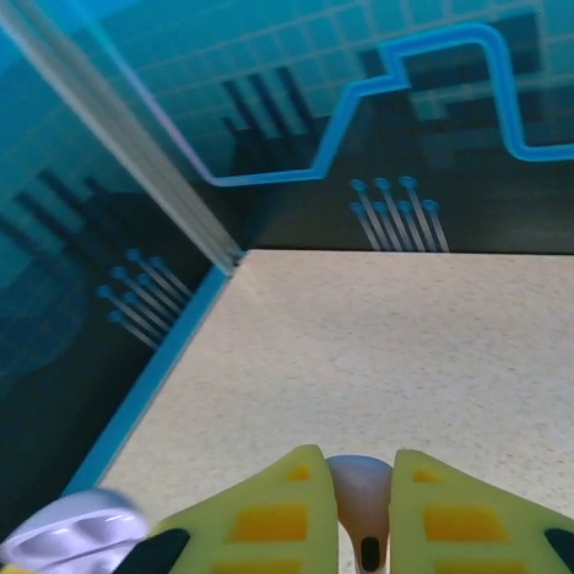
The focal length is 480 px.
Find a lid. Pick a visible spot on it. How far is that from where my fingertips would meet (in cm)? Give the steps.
Where the fingertips would meet: pixel (364, 477), depth ≈ 9.3 cm
Lid: pixel (95, 520), depth ≈ 16.2 cm
Ahead = object depth - fingertip depth = 16.2 - 9.3 = 6.9 cm
Right of the fingertips ≈ -9.1 cm
Down from the fingertips ≈ 4.1 cm
Total distance = √(ahead² + right² + down²) = √(6.9² + (-9.1)² + 4.1²) = 12.1 cm
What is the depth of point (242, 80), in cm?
56.9
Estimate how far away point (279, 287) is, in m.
0.768
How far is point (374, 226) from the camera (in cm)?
68.9
